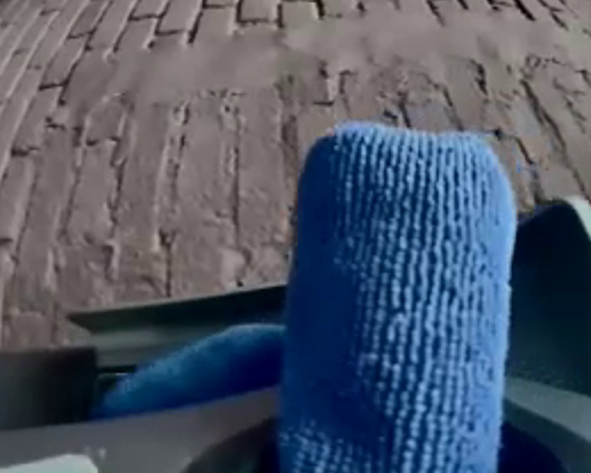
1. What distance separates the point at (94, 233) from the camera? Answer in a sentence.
In this image, the depth of the point at (94, 233) is roughly 36.8 cm.
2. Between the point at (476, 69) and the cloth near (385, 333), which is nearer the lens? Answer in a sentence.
Measured from the camera, the closer of the cloth near (385, 333) and the point at (476, 69) is the cloth near (385, 333).
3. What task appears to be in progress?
The gripper appears to be handling a blue, ribbed, fabric-like item, although the exact task is unclear.
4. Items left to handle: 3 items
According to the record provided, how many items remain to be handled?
3 items
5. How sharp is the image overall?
Somewhat soft and blurry
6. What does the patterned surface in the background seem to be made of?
It seems to be made of brick or stone blocks.
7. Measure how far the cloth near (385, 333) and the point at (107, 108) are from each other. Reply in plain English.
Straight-line distance, the cloth near (385, 333) to the point at (107, 108): 50.1 cm.
